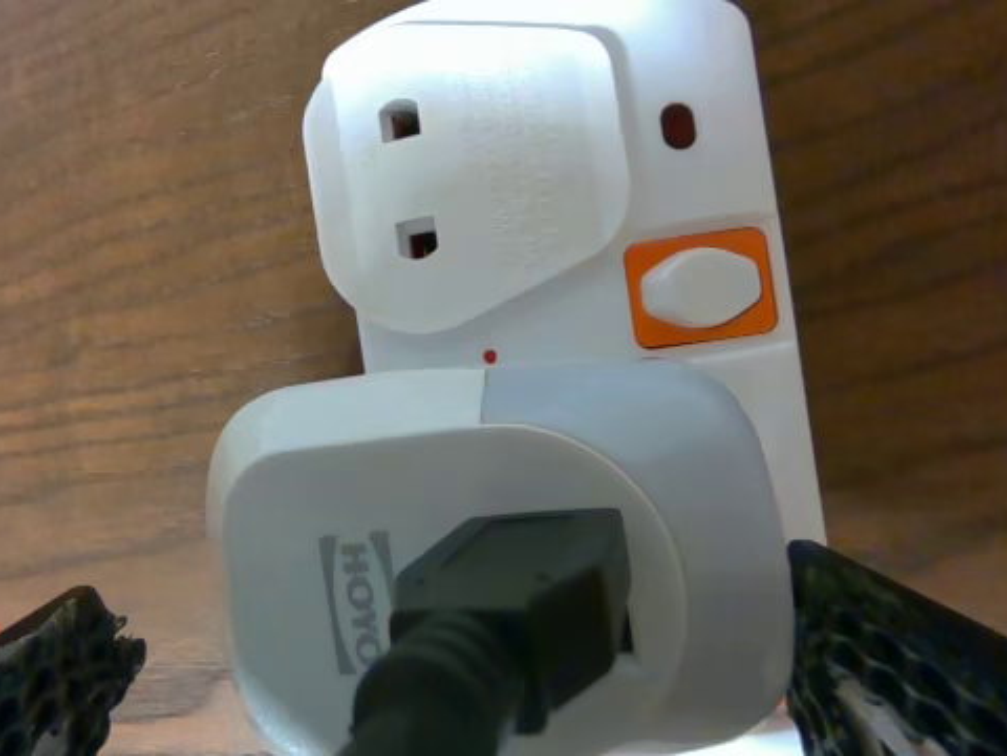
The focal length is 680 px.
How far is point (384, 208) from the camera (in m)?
0.105
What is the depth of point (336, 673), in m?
0.078
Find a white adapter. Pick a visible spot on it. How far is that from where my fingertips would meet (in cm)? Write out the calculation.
Where the fingertips would meet: at (416, 624), depth ≈ 9.5 cm
White adapter: at (542, 175), depth ≈ 9.9 cm
Ahead = object depth − fingertip depth = 9.9 − 9.5 = 0.4 cm
Right of the fingertips ≈ 1.8 cm
Down from the fingertips ≈ -6.4 cm
Straight-line distance = √(ahead² + right² + down²) = √(0.4² + 1.8² + (-6.4)²) = 6.7 cm
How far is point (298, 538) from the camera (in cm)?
7.8
